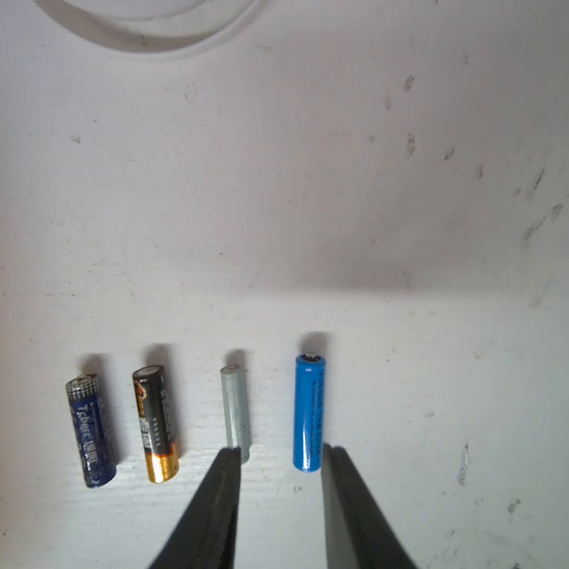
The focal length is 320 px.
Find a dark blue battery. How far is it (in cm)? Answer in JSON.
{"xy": [83, 390], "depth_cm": 14.4}
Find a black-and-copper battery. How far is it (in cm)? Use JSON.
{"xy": [161, 459], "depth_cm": 14.7}
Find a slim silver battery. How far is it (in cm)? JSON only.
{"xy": [231, 374], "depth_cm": 14.6}
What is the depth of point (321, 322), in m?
0.152
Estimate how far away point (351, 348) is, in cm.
15.3
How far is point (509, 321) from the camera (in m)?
0.152
